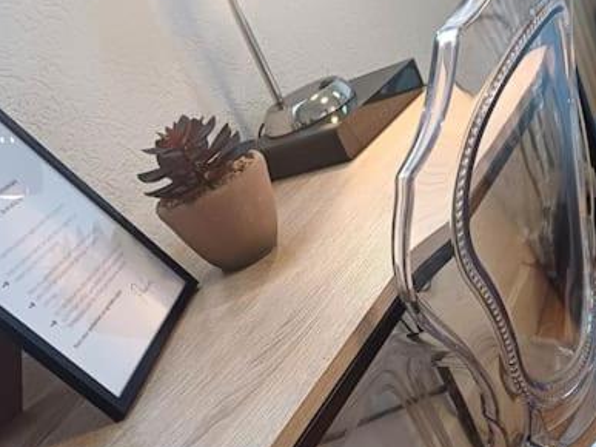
Input: Tell me the distance from the camera to the wooden desk near <257, 330>.
A: 7.9 feet
B: 2.1 feet
C: 4.1 feet
Output: C
Input: what depth is the terracotta pot at
A: 1.6 feet
B: 0.9 feet
C: 4.3 feet
D: 2.6 feet
Output: C
Input: For this image, determine the depth of the chair backrest.
A: 14.5 feet
B: 7.4 feet
C: 3.7 feet
Output: C
Input: please estimate depth for point <311, 156>
A: 2.4 feet
B: 5.0 feet
Output: B
